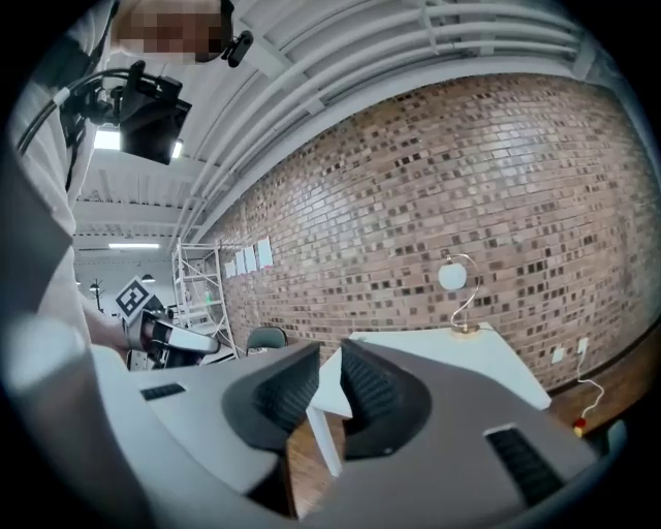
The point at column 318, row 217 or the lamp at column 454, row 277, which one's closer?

The lamp at column 454, row 277

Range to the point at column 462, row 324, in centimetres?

About 68.7 cm

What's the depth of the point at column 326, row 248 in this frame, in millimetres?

About 1146 mm

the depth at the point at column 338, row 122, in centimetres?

About 105.9 cm

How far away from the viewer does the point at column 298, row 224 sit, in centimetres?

About 128.3 cm

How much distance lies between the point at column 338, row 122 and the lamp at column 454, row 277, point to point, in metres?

About 1.428 m

